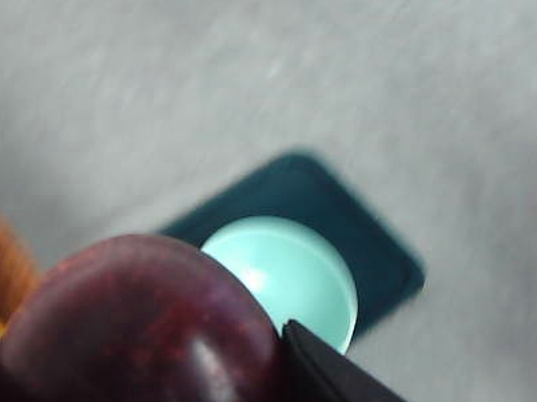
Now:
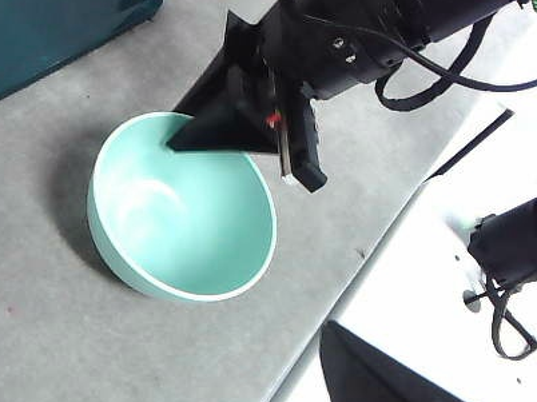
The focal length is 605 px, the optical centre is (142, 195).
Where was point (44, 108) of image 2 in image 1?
out of view
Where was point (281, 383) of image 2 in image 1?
out of view
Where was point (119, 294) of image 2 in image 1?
out of view
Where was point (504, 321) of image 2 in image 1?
out of view
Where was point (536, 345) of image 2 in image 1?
out of view
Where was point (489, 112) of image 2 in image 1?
out of view
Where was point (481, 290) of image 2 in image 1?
out of view
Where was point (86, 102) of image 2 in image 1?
out of view
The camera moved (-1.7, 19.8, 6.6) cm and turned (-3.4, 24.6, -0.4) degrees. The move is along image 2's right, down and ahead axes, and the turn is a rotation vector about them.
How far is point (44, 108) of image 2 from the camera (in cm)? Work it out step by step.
Same point in image 1: out of view, so can't triangulate
Depth by eye ≈ 40.4 cm
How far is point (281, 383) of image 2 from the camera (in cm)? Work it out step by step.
Same point in image 1: out of view, so can't triangulate
Depth by eye ≈ 39.8 cm
